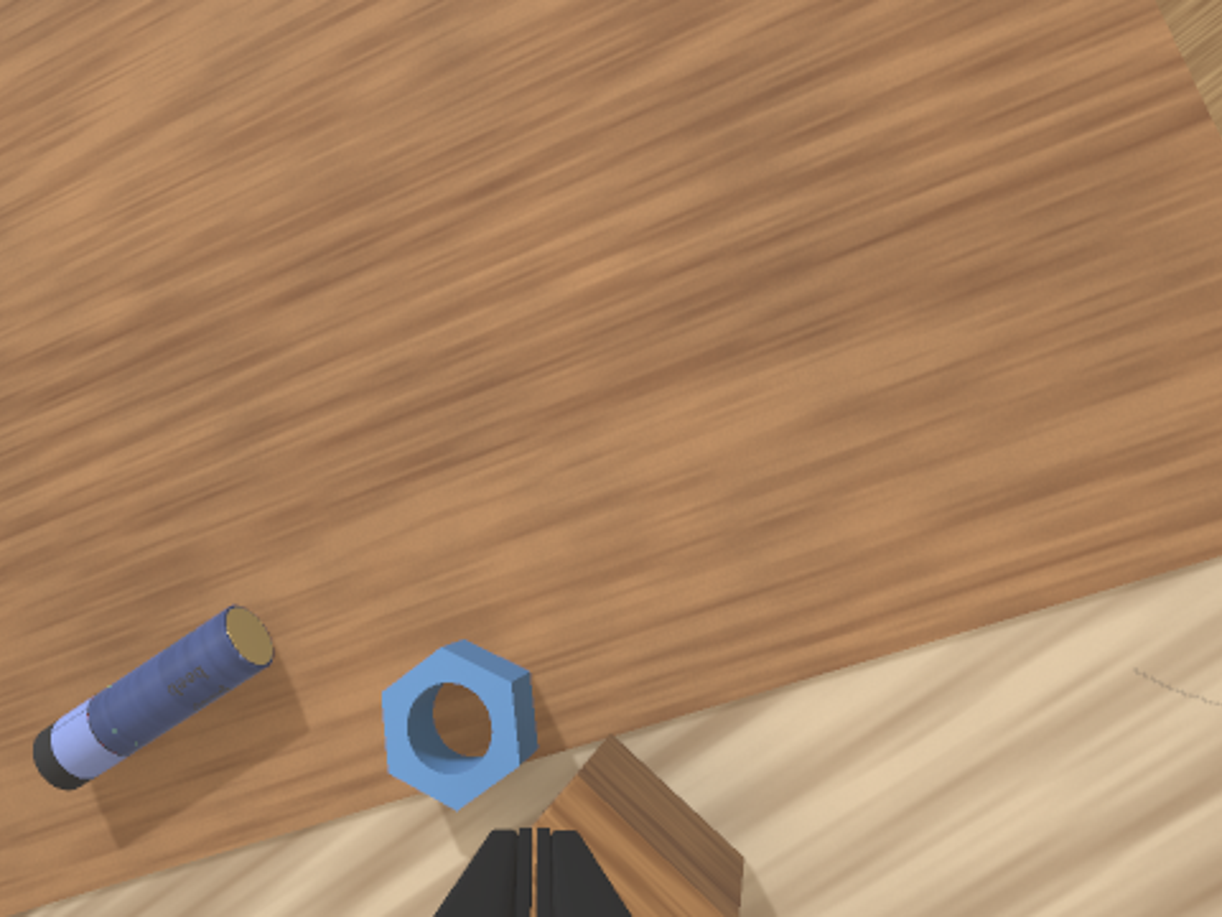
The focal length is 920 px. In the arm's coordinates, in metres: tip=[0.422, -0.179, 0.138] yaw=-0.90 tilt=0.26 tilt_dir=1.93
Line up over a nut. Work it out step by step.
Nut: pixel (423, 742)
Where the gripper would land: (588, 800)
Offset right in the picture ≈ -0.046 m
Offset up in the picture ≈ 0.001 m
Picture right, in the arm's axes = (cos(yaw), sin(yaw)) = (cos(-0.90), sin(-0.90)) = (0.622, -0.783)
Picture up, in the arm's axes = (-sin(yaw), cos(yaw)) = (0.783, 0.622)
Move = offset right · picture right + offset up · picture up = -0.046 · (0.622, -0.783) + 0.001 · (0.783, 0.622) = (-0.028, 0.037) m
New position = tip + move = (0.422, -0.179) + (-0.028, 0.037) = (0.394, -0.142) m
Length of the move = √((-0.028)² + 0.037²) = 0.046 m
Lined up before moving (within 0.02 m)? 0.046 ≥ 0.02, so no
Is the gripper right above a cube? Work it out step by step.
Cube: pixel (645, 839)
Where the gripper would land: (588, 800)
Offset right in the picture ≈ 0.011 m
Offset up in the picture ≈ -0.007 m
Picture right, in the arm's axes = (cos(yaw), sin(yaw)) = (cos(-0.90), sin(-0.90)) = (0.622, -0.783)
Picture up, in the arm's axes = (-sin(yaw), cos(yaw)) = (0.783, 0.622)
Move = offset right · picture right + offset up · picture up = 0.011 · (0.622, -0.783) + (-0.007) · (0.783, 0.622) = (0.001, -0.013) m
New position = tip + move = (0.422, -0.179) + (0.001, -0.013) = (0.423, -0.192) m
Length of the move = √(0.001² + (-0.013)²) = 0.013 m
Lined up (within 0.02 m)? 0.013 < 0.02, so yes
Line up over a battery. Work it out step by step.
Battery: pixel (154, 699)
Where the gripper would land: (588, 800)
Offset right in the picture ≈ -0.115 m
Offset up in the picture ≈ 0.010 m
Picture right, in the arm's axes = (cos(yaw), sin(yaw)) = (cos(-0.90), sin(-0.90)) = (0.622, -0.783)
Picture up, in the arm's axes = (-sin(yaw), cos(yaw)) = (0.783, 0.622)
Move = offset right · picture right + offset up · picture up = -0.115 · (0.622, -0.783) + 0.010 · (0.783, 0.622) = (-0.064, 0.096) m
New position = tip + move = (0.422, -0.179) + (-0.064, 0.096) = (0.358, -0.083) m
Length of the move = √((-0.064)² + 0.096²) = 0.115 m
Lined up before moving (within 0.02 m)? 0.115 ≥ 0.02, so no
